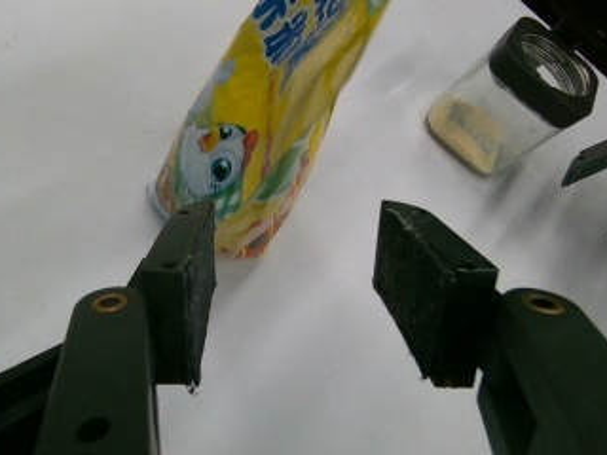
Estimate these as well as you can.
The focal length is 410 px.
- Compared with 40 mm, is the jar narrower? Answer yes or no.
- No
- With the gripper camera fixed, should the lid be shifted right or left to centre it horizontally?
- Left
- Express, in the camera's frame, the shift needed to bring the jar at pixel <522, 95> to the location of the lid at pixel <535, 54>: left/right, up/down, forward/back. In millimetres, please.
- 23 mm to the right; 37 mm up; 21 mm forward
